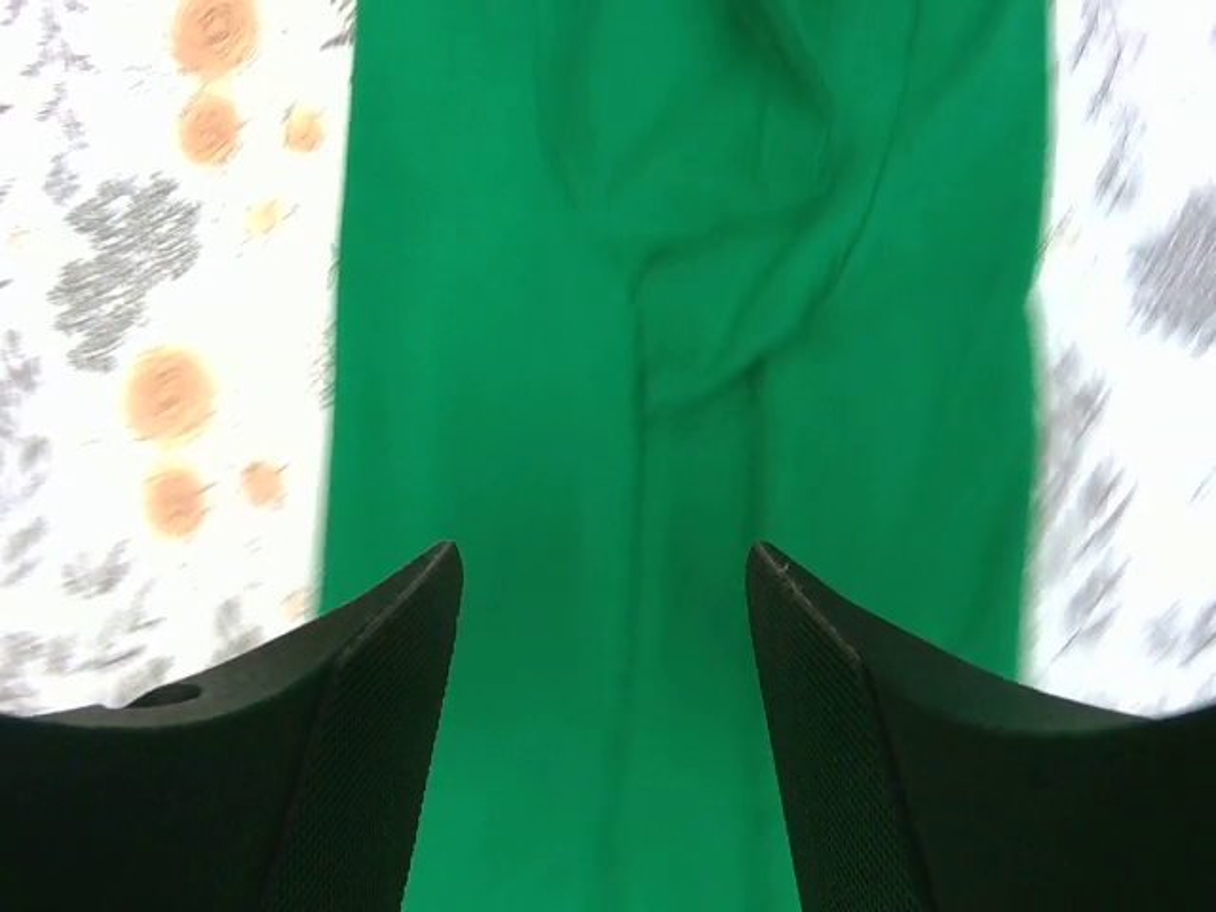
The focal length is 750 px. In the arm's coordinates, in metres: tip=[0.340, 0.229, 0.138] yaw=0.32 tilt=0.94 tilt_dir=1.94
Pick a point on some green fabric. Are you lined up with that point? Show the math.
Green fabric: pixel (690, 257)
Going straight down, the gripper lands at: (627, 539)
Offset right in the picture ≈ 0.022 m
Offset up in the picture ≈ 0.099 m
Picture right, in the arm's axes = (cos(yaw), sin(yaw)) = (cos(0.32), sin(0.32)) = (0.949, 0.315)
Picture up, in the arm's axes = (-sin(yaw), cos(yaw)) = (-0.315, 0.949)
Move = offset right * picture right + offset up * picture up = 0.022 * (0.949, 0.315) + 0.099 * (-0.315, 0.949) = (-0.010, 0.101) m
Goal = tip + move = (0.340, 0.229) + (-0.010, 0.101) = (0.330, 0.330) m
Distance to move = sqrt((-0.010)^2 + 0.101^2) = 0.101 m
Lined up (within 0.02 m)? 0.101 >= 0.02, so no
